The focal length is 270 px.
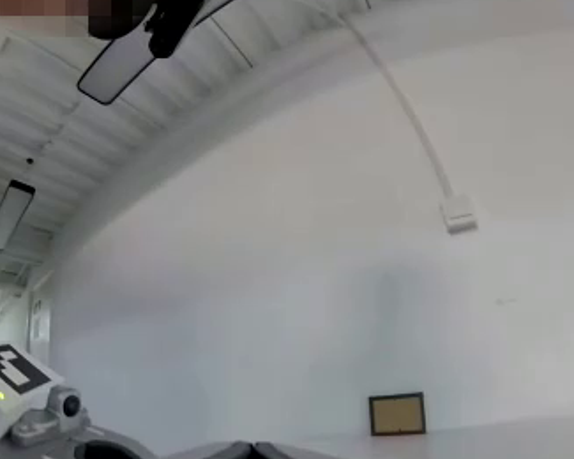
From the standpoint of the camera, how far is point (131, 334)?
1.24 meters

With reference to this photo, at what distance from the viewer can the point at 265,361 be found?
2.800 ft

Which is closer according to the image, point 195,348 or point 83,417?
point 83,417

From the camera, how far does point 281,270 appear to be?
971mm

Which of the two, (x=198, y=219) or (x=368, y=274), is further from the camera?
(x=198, y=219)

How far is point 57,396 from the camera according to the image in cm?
13.1

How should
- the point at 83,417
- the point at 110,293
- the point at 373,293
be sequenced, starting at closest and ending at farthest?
the point at 83,417 → the point at 373,293 → the point at 110,293

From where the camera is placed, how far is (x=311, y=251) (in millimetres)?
951

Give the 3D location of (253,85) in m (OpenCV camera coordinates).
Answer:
(-0.174, -0.835, 1.530)

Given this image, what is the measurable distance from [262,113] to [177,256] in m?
0.84

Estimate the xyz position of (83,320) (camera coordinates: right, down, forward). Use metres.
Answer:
(-1.498, 0.590, 1.550)

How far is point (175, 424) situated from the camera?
2.948ft

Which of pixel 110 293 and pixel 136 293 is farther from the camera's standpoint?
pixel 110 293

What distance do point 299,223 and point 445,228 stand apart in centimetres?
49.8

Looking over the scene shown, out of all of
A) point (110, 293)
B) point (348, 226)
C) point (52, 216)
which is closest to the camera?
point (348, 226)

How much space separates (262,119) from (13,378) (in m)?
1.41

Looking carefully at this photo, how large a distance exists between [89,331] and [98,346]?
19.4 centimetres

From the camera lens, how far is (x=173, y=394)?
0.96 m

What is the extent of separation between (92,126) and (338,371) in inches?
85.22

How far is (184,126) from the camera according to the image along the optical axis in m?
1.72

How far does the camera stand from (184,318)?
1095 millimetres

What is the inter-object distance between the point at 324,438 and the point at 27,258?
3.70 m

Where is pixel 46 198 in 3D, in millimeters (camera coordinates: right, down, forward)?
(-2259, -452, 2053)
